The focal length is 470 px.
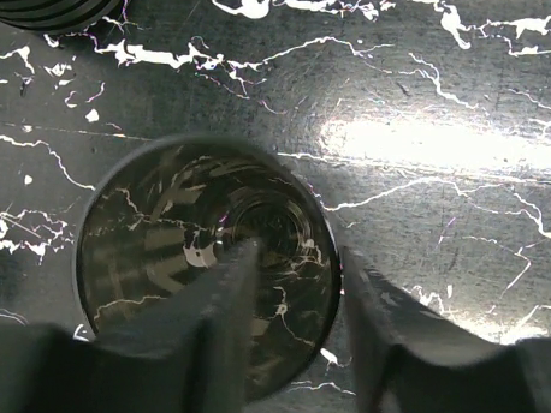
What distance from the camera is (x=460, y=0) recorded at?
225 millimetres

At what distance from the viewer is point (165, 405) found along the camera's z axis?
0.064 m

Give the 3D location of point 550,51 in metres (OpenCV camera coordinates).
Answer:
(0.137, -0.078, 0.222)

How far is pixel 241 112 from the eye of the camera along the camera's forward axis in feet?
0.789

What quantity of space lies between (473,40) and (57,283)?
0.820ft

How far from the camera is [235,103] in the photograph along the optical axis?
0.240m

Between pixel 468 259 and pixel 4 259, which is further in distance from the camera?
pixel 4 259

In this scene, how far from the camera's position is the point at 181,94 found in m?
0.243

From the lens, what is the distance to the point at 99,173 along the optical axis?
25.0 cm

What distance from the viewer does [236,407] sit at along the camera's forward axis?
133 mm

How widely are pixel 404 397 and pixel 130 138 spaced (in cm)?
20.7

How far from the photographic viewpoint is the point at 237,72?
23.9cm

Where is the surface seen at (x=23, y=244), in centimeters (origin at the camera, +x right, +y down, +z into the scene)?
(-13.4, 2.0, 25.7)

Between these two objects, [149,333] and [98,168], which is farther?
[98,168]

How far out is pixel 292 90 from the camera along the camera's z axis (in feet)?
0.777

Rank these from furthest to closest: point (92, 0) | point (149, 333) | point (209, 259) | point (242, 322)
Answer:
point (209, 259) > point (92, 0) > point (242, 322) > point (149, 333)

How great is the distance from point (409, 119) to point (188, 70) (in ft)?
0.379

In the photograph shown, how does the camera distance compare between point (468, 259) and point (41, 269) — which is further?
point (41, 269)

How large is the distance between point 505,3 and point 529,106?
53 millimetres

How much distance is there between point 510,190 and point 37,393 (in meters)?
0.235

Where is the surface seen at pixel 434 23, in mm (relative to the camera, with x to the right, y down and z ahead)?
(80, -92, 227)

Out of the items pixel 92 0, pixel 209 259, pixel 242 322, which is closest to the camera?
pixel 242 322

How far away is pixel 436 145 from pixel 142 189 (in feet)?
0.468
